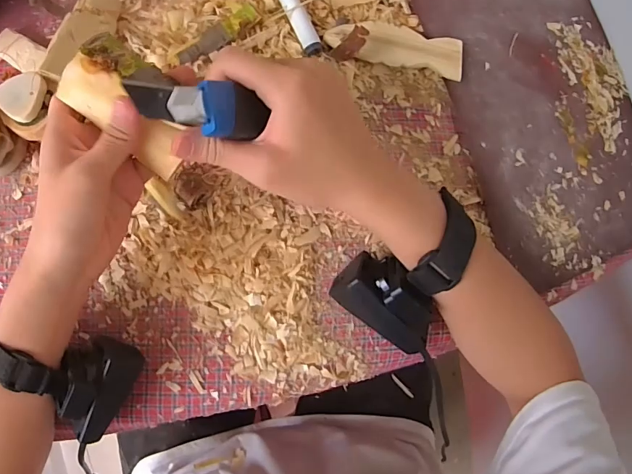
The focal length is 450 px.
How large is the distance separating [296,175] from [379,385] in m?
0.34

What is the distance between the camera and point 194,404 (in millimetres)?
278

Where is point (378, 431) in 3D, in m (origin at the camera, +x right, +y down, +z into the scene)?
(0.076, 0.203, 0.443)

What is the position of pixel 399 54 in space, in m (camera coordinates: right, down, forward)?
(0.070, -0.136, 0.319)

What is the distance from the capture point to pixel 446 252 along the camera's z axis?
0.25 m

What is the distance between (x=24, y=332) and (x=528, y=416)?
1.101 ft

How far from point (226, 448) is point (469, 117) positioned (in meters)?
0.39

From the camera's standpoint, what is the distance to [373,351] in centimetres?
30.2

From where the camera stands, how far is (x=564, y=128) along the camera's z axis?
0.34m

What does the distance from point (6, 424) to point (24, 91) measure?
0.23 m

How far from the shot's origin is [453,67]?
1.043ft

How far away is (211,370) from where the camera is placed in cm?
28.2

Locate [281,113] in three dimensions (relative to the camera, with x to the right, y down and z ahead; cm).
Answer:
(-1.5, -6.0, 21.4)

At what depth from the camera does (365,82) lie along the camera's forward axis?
0.33 meters

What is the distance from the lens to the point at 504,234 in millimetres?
328

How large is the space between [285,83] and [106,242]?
0.13 m

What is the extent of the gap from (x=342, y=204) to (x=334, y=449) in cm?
28.2

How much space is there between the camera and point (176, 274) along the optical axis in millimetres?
288
